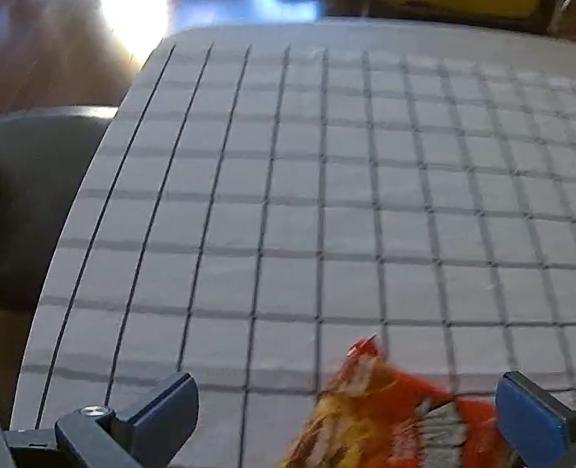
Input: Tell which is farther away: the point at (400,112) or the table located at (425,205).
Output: The point at (400,112) is deeper.
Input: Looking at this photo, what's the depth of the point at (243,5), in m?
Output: 2.315 metres from the camera.
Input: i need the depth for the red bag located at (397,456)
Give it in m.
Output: It's 0.227 metres away.
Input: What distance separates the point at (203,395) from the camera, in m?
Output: Somewhere near 0.279 metres.
